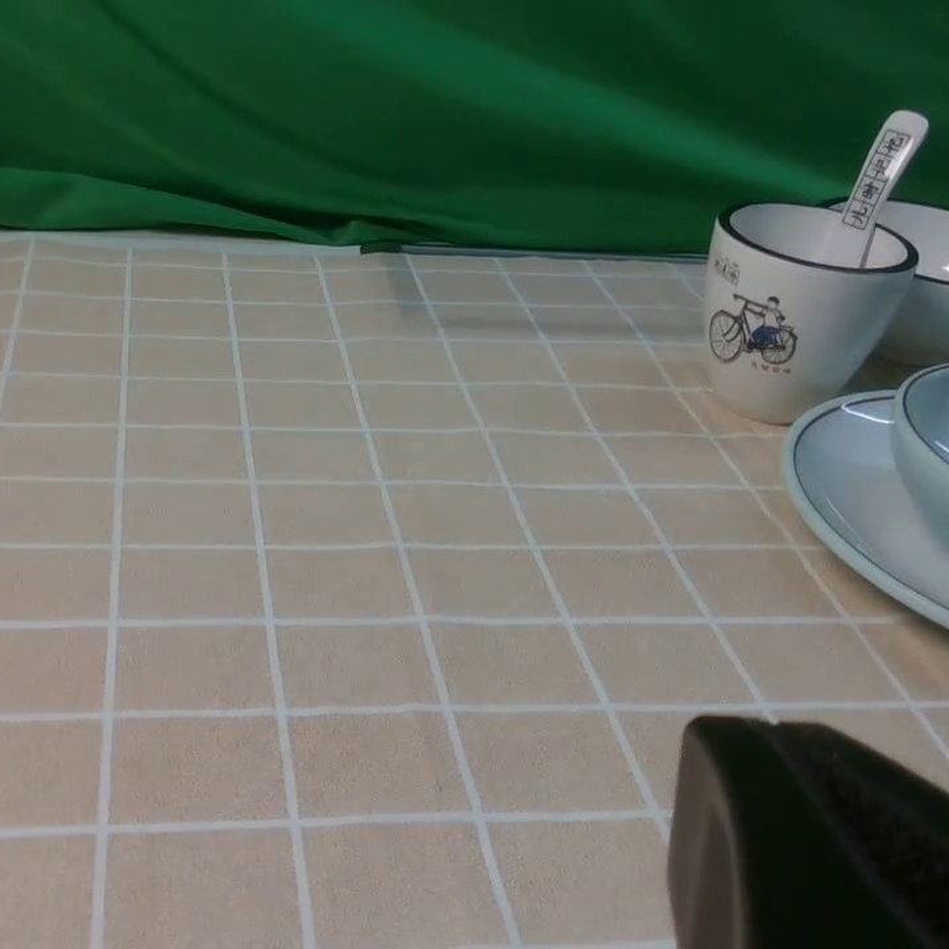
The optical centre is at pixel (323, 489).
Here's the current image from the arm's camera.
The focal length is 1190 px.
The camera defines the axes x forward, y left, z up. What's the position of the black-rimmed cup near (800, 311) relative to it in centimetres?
(45.3, -18.1, 6.7)

